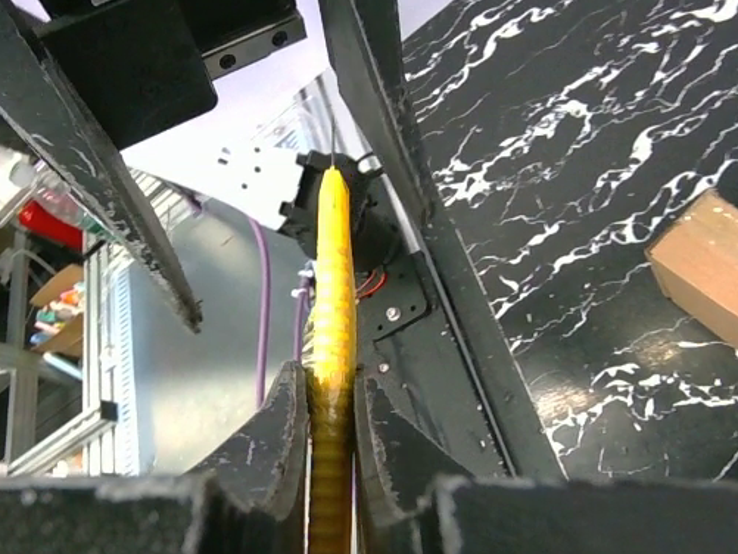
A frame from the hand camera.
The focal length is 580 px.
Q1. How much distance separates the camera from the spot at (257,155)?
A1. 19.7in or so.

Q2. which one closer to camera, the spot at (30,174) or the knife at (333,280)?
A2. The closer one is the knife at (333,280).

Q3. What's the range from the camera to the spot at (78,49)?
A3. 6.4in, roughly.

